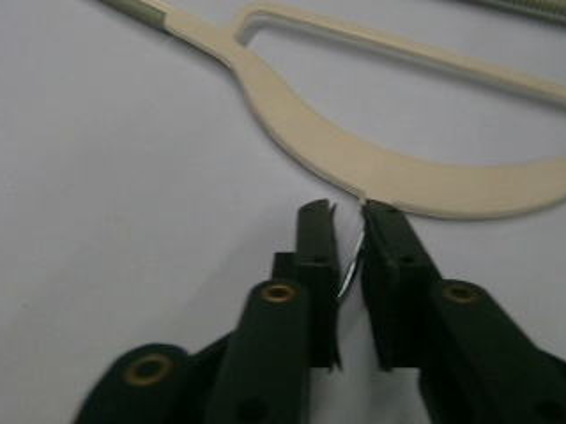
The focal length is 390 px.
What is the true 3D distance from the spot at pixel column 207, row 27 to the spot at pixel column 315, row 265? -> 0.122 metres
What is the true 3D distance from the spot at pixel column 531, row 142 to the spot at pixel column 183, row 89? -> 0.126 metres
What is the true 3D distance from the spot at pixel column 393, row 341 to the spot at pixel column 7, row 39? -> 0.182 metres
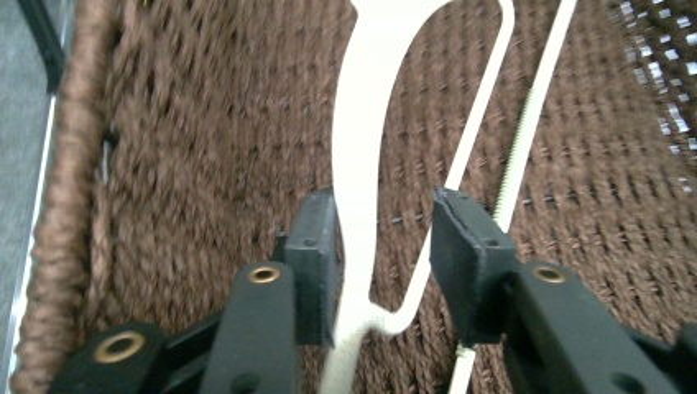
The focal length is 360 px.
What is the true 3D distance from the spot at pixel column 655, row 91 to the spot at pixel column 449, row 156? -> 0.136 metres
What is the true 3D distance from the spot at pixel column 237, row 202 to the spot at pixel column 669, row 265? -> 0.224 metres
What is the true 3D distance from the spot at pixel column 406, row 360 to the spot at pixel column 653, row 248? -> 0.141 metres
